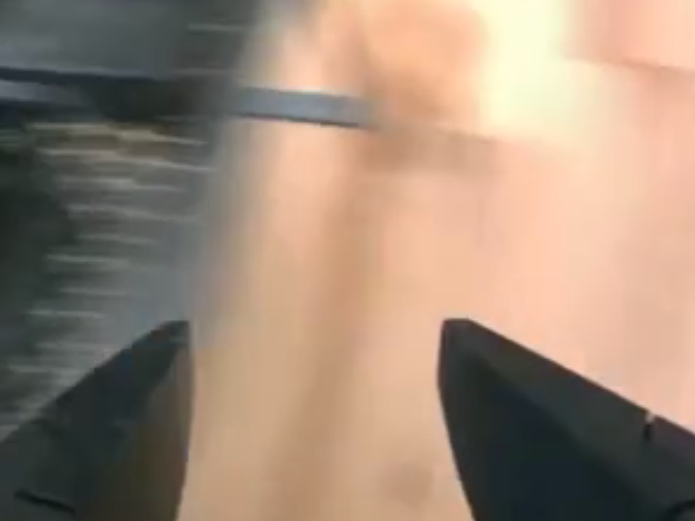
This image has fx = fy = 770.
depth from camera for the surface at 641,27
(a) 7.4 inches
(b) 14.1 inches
(b) 14.1 inches

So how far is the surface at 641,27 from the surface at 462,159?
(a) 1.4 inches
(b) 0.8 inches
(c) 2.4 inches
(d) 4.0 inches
(d) 4.0 inches

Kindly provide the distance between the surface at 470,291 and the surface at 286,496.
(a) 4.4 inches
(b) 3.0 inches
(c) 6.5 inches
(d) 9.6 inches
(a) 4.4 inches

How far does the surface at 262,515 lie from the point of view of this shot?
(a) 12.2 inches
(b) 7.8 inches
(a) 12.2 inches

